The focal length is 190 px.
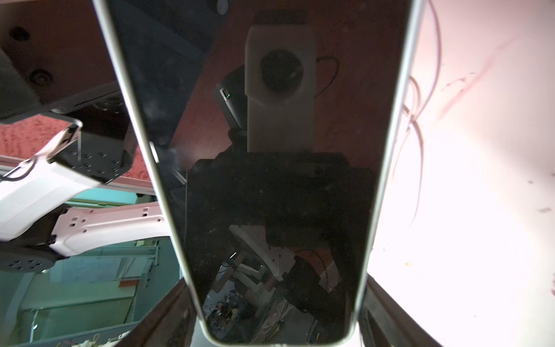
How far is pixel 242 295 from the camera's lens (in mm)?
80

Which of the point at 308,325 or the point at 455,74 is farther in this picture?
the point at 455,74

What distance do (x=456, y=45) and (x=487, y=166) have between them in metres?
0.130

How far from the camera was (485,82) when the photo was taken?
0.188 m

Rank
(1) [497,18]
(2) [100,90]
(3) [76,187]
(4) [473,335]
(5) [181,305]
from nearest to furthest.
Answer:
(5) [181,305] < (2) [100,90] < (4) [473,335] < (1) [497,18] < (3) [76,187]

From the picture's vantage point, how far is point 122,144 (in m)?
0.199

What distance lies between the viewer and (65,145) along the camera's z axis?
19.1 cm

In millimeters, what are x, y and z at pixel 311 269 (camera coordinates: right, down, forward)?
(15, 36, 75)

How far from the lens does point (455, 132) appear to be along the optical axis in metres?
0.199

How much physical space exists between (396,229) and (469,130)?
116 millimetres

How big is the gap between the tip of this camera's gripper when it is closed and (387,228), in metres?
0.191

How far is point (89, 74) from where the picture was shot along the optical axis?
10.8 centimetres

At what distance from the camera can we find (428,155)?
0.213 metres

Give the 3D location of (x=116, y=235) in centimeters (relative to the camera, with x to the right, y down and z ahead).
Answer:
(-26.4, 10.3, 32.7)

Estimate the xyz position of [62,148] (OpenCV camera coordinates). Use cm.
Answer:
(-21.0, -2.0, 19.3)

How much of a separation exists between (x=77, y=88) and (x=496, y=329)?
0.326m

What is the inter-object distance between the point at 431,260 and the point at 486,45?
0.675 ft

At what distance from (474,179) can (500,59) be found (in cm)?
10.9

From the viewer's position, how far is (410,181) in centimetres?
22.1

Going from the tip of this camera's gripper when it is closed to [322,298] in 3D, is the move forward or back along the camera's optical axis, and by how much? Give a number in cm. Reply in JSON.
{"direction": "back", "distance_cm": 2.1}

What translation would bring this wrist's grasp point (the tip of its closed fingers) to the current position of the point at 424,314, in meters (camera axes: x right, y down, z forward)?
(0.146, 0.080, 0.093)

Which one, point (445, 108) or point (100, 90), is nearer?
point (100, 90)

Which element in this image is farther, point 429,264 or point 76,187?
point 76,187

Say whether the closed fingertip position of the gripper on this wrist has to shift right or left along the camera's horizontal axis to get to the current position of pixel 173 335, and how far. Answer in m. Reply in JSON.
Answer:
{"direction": "left", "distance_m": 0.035}

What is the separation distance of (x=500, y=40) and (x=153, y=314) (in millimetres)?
325

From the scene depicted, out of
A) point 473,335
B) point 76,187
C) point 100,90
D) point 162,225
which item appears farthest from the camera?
point 162,225

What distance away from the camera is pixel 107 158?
20.5 centimetres
